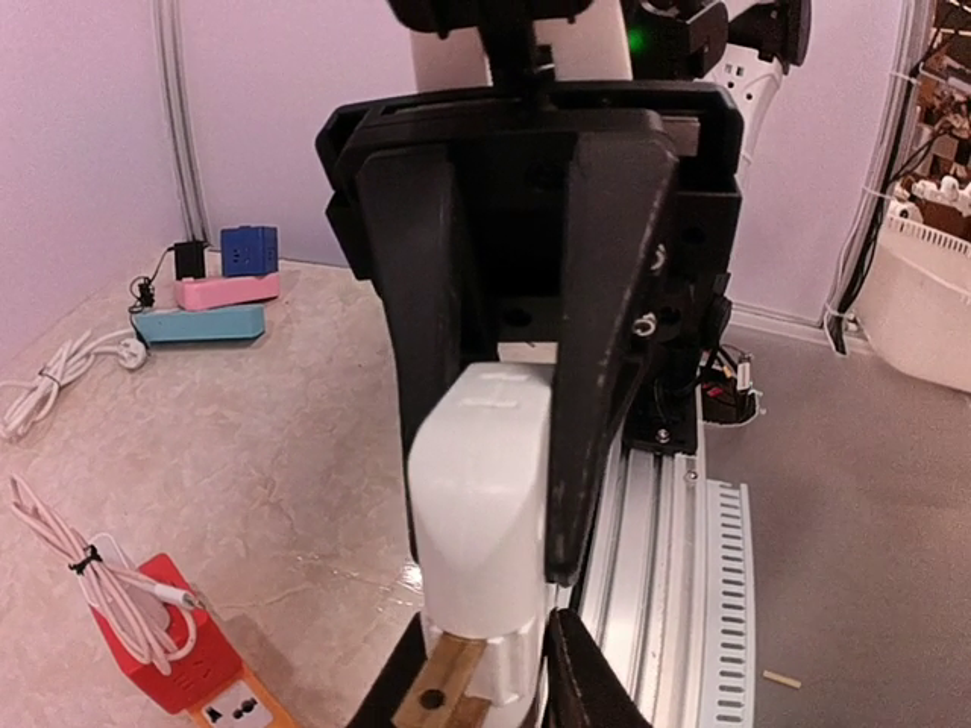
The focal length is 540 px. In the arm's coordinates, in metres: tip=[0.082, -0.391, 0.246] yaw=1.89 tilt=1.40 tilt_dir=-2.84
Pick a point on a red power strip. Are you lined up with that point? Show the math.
Red power strip: pixel (185, 677)
Going straight down, the gripper lands at: (493, 629)
Gap right in the picture ≈ -0.155 m
Gap up in the picture ≈ 0.038 m, after correcting for the viewing angle (in raw pixels, the point is below the landing spot)
Picture right, in the arm's axes = (cos(yaw), sin(yaw)) = (cos(1.89), sin(1.89)) = (-0.314, 0.949)
Picture up, in the arm's axes = (-sin(yaw), cos(yaw)) = (-0.949, -0.314)
Move = gap right * picture right + gap up * picture up = -0.155 * (-0.314, 0.949) + 0.038 * (-0.949, -0.314) = (0.013, -0.159) m
New position = tip + move = (0.082, -0.391) + (0.013, -0.159) = (0.095, -0.550) m
Length of the move = sqrt(0.013^2 + (-0.159)^2) = 0.160 m
Lined up (within 0.02 m)? 0.160 >= 0.02, so no
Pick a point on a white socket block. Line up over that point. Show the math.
White socket block: pixel (474, 486)
Going straight down, the gripper lands at: (493, 629)
Gap right in the picture ≈ -0.005 m
Gap up in the picture ≈ -0.005 m, after correcting for the viewing angle (in raw pixels, the point is above the landing spot)
Picture right, in the arm's axes = (cos(yaw), sin(yaw)) = (cos(1.89), sin(1.89)) = (-0.314, 0.949)
Picture up, in the arm's axes = (-sin(yaw), cos(yaw)) = (-0.949, -0.314)
Move = gap right * picture right + gap up * picture up = -0.005 * (-0.314, 0.949) + (-0.005) * (-0.949, -0.314) = (0.006, -0.003) m
New position = tip + move = (0.082, -0.391) + (0.006, -0.003) = (0.088, -0.394) m
Length of the move = sqrt(0.006^2 + (-0.003)^2) = 0.007 m
Lined up before the move (within 0.02 m)? 0.007 < 0.02, so yes
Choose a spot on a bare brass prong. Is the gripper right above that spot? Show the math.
Bare brass prong: pixel (448, 683)
Going straight down, the gripper lands at: (493, 629)
Gap right in the picture ≈ -0.007 m
Gap up in the picture ≈ -0.022 m
Picture right, in the arm's axes = (cos(yaw), sin(yaw)) = (cos(1.89), sin(1.89)) = (-0.314, 0.949)
Picture up, in the arm's axes = (-sin(yaw), cos(yaw)) = (-0.949, -0.314)
Move = gap right * picture right + gap up * picture up = -0.007 * (-0.314, 0.949) + (-0.022) * (-0.949, -0.314) = (0.023, 0.000) m
New position = tip + move = (0.082, -0.391) + (0.023, 0.000) = (0.105, -0.391) m
Length of the move = sqrt(0.023^2 + 0.000^2) = 0.023 m
Lined up (within 0.02 m)? 0.023 >= 0.02, so no
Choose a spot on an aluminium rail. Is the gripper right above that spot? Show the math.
Aluminium rail: pixel (668, 577)
Going straight down, the gripper lands at: (493, 629)
Gap right in the picture ≈ 0.141 m
Gap up in the picture ≈ 0.148 m
Picture right, in the arm's axes = (cos(yaw), sin(yaw)) = (cos(1.89), sin(1.89)) = (-0.314, 0.949)
Picture up, in the arm's axes = (-sin(yaw), cos(yaw)) = (-0.949, -0.314)
Move = gap right * picture right + gap up * picture up = 0.141 * (-0.314, 0.949) + 0.148 * (-0.949, -0.314) = (-0.185, 0.087) m
New position = tip + move = (0.082, -0.391) + (-0.185, 0.087) = (-0.103, -0.304) m
Length of the move = sqrt((-0.185)^2 + 0.087^2) = 0.204 m
Lined up (within 0.02 m)? 0.204 >= 0.02, so no
